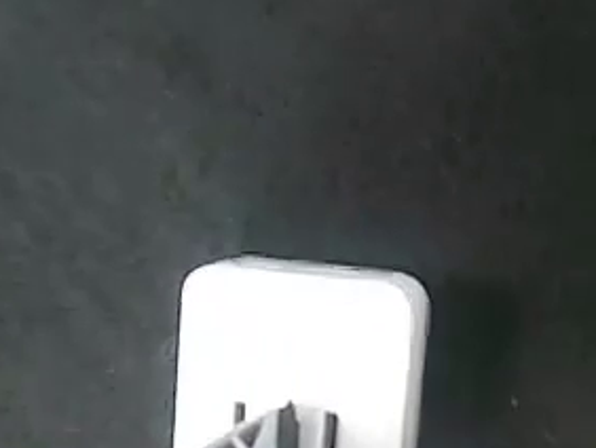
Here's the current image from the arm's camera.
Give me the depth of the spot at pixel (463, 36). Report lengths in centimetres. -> about 13 centimetres
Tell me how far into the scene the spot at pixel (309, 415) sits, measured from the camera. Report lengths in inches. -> about 5 inches
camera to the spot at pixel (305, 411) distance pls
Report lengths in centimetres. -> about 12 centimetres
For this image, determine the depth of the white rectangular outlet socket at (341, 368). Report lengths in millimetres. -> about 122 millimetres
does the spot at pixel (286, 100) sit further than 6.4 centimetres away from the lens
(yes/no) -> yes
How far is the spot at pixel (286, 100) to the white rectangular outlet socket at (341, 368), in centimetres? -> about 4 centimetres
